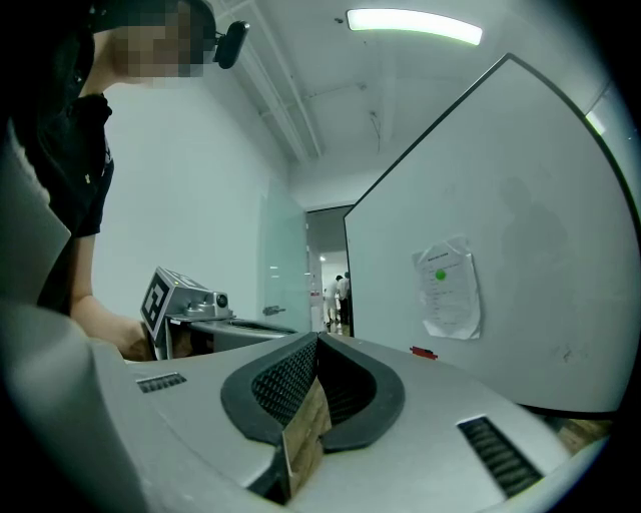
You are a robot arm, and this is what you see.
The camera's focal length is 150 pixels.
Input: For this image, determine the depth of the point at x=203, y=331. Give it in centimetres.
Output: Approximately 10.1 centimetres.
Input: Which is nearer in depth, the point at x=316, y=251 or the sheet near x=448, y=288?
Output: The sheet near x=448, y=288 is nearer the lens.
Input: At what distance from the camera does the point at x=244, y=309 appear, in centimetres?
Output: 114.9 centimetres, roughly.
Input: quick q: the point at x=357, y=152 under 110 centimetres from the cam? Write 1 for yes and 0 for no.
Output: 0
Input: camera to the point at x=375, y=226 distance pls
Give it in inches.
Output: Close to 28.7 inches.
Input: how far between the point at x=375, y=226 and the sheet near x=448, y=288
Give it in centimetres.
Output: 44.7 centimetres
